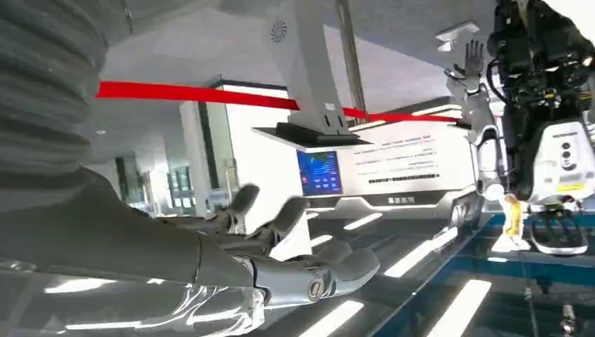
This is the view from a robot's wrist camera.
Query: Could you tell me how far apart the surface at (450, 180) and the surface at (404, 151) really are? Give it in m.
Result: 1.27 m.
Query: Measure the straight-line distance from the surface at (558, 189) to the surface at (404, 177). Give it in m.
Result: 6.53 m.
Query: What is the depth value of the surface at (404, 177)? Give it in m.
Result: 7.79 m.
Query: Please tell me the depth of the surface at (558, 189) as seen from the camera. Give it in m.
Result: 1.43 m.
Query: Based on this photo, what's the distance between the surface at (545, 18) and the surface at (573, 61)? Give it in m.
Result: 0.25 m.
